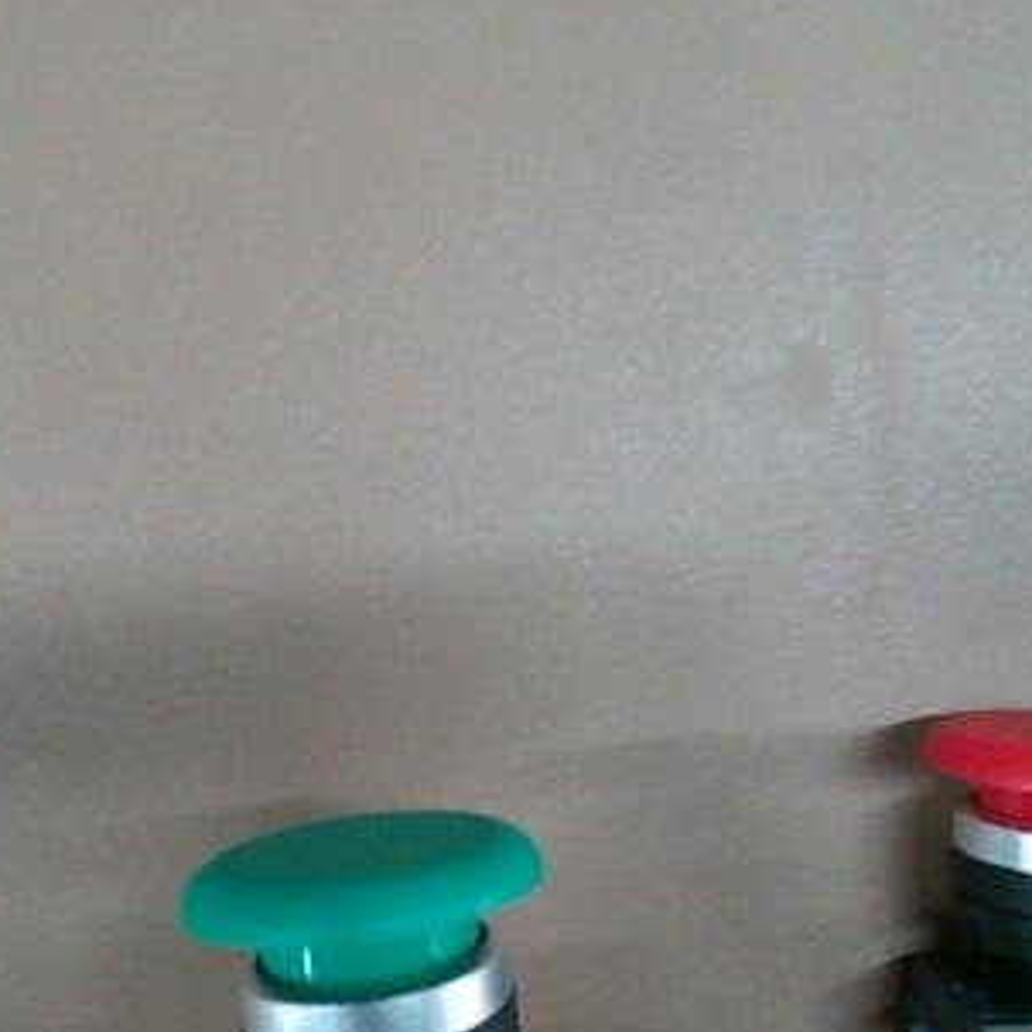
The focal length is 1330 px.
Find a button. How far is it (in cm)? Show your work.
Pixel: (357, 900)
Endpoints: (186, 926), (533, 888)
Size in the image = sqrt((533 - 186)**2 + (926 - 888)**2) = 349 px
Real size ~ 3.5 cm
Depth = focal length * real size / size in the image = 1330 * 3.5 / 349 = 13.3 cm
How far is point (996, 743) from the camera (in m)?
0.18
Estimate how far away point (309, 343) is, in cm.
19.2
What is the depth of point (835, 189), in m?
0.19
